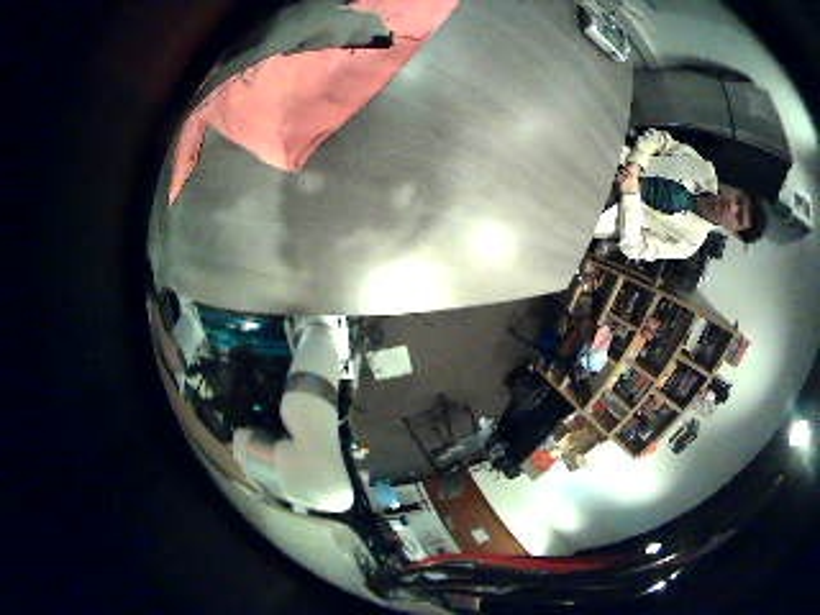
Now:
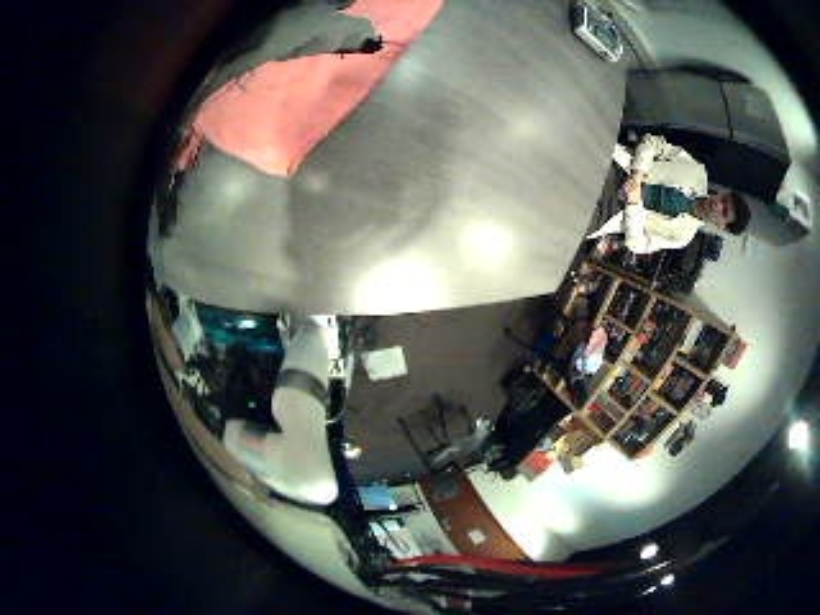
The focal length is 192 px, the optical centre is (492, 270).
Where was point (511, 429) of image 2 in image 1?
[514, 427]
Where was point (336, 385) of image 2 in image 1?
[343, 386]
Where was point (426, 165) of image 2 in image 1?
[438, 161]
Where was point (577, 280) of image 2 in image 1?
[581, 278]
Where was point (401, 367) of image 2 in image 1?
[405, 367]
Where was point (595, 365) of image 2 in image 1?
[600, 363]
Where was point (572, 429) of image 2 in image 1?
[577, 427]
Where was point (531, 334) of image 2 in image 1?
[535, 333]
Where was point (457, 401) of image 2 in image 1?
[461, 400]
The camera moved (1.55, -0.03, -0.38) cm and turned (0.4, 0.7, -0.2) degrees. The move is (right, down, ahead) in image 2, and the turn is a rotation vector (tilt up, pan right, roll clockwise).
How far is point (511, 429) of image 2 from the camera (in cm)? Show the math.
In image 1: (514, 427)
Lens distortion: too large to triangulate
Depth by eye ≈ 201.2 cm
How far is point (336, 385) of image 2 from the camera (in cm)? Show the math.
In image 1: (343, 386)
Lens distortion: too large to triangulate
Depth by eye ≈ 41.3 cm
